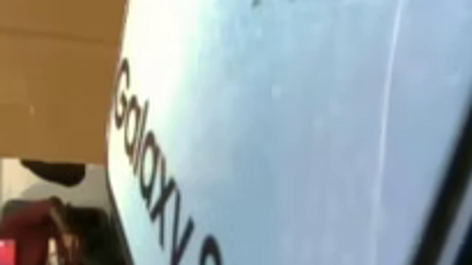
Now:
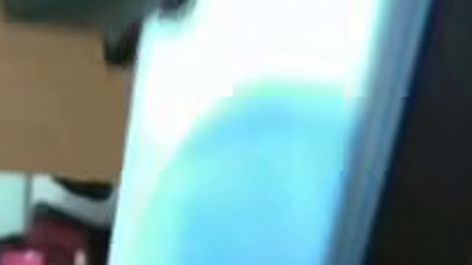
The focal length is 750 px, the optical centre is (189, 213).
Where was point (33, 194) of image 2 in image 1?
[3, 183]
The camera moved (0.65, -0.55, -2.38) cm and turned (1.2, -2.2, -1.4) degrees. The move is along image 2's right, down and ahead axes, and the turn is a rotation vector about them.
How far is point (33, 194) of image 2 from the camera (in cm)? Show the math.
Match in image 1: (3, 183)
Lens distortion: small
Corrected for the turn = (3, 183) rotated by (-1.2, 2.2, 1.4) degrees = (34, 195)
Disparity in x = 34 - 33 = 1 px, too small to triangulate
Depth by eye ≈ 347.5 cm
